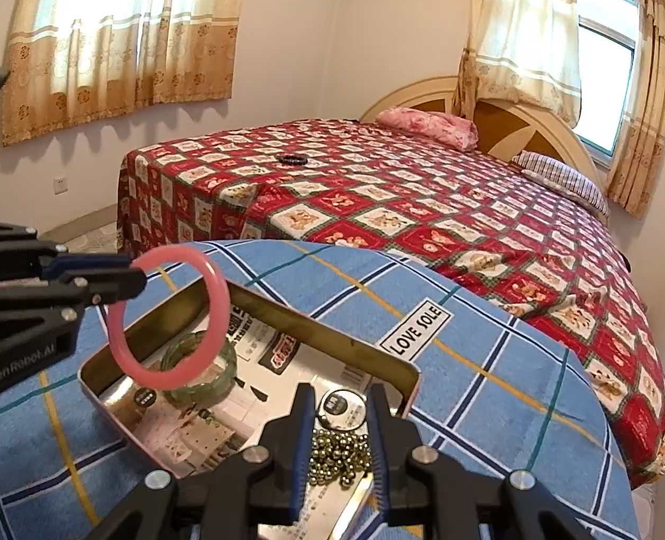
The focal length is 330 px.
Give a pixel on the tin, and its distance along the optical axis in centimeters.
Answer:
(337,337), 23.7 centimeters

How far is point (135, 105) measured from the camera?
1.431 metres

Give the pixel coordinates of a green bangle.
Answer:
(231, 361)

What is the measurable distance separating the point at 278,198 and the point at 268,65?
208.5 cm

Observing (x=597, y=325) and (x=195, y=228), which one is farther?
(x=195, y=228)

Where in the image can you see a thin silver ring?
[342, 391]

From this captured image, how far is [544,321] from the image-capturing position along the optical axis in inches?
14.00

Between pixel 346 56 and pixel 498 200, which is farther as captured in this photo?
pixel 346 56

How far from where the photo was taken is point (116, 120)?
1.432 metres

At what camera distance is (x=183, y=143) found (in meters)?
0.972

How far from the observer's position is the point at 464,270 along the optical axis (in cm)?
43.0

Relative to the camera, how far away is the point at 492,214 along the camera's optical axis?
29.51 inches

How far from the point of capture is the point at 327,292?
1.081ft

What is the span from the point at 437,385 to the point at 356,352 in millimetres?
82

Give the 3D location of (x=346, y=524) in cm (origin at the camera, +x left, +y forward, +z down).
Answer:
(-0.6, 11.7, 11.8)

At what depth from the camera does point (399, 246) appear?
47.7 centimetres

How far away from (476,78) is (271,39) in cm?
147.1

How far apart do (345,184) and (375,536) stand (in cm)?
62.6

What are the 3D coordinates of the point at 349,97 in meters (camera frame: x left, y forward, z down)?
(-0.139, 2.442, -1.462)

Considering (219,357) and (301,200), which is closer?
(219,357)
